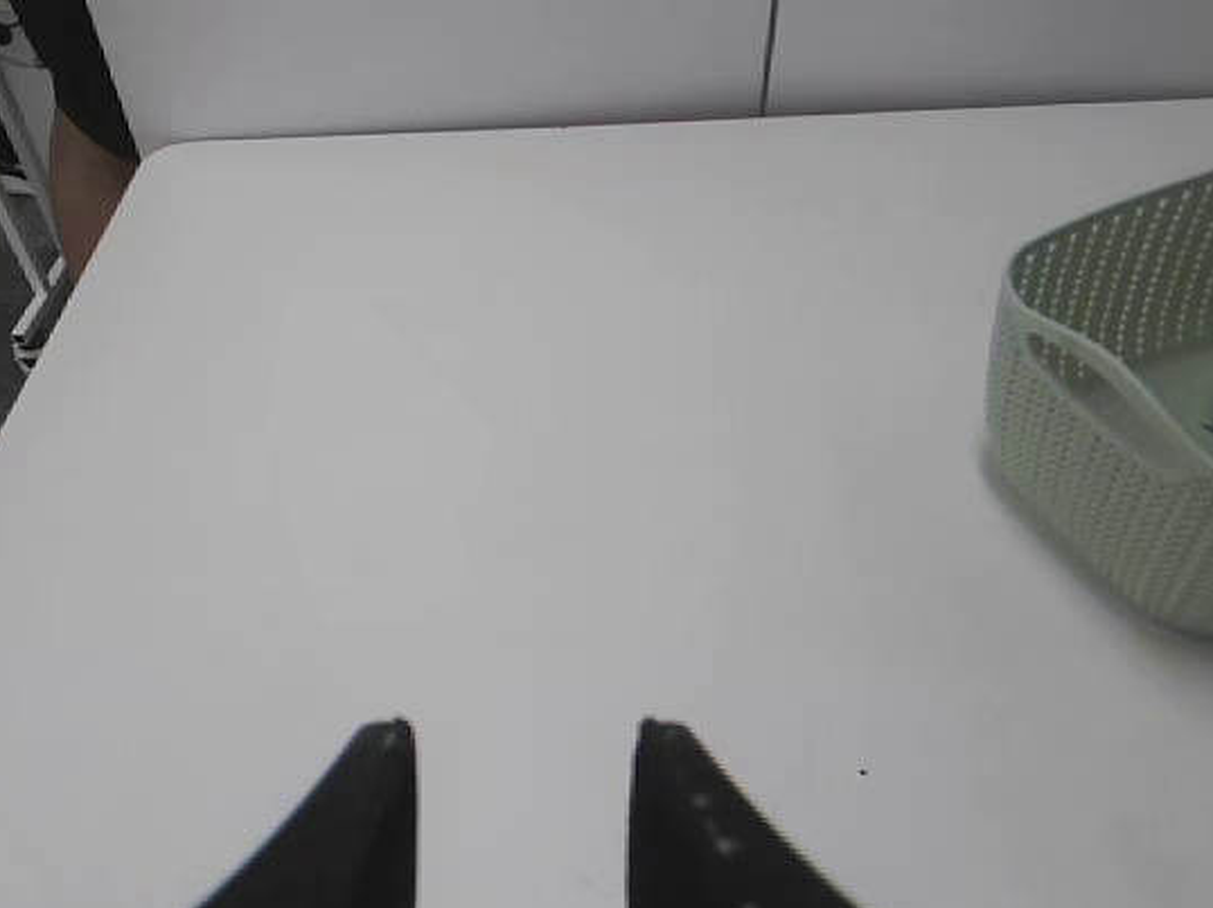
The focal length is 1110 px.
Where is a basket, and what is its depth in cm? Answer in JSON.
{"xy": [1105, 429], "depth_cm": 36.1}
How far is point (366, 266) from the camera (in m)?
0.581
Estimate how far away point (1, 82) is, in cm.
130.9
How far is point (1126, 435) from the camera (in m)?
0.365
